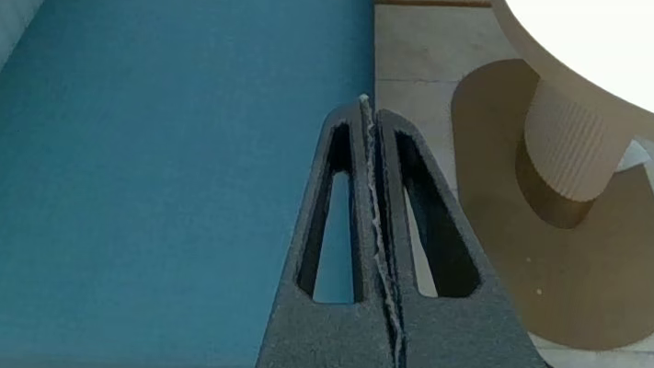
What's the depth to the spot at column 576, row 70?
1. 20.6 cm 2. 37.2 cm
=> 2
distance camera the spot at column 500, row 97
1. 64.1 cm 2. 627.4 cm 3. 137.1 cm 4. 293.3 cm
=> 3
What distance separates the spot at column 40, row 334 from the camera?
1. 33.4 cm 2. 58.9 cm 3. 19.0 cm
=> 2
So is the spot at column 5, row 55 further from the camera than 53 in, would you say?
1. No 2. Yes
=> 1
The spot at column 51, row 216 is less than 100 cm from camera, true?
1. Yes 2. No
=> 1
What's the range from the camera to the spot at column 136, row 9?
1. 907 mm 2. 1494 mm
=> 1
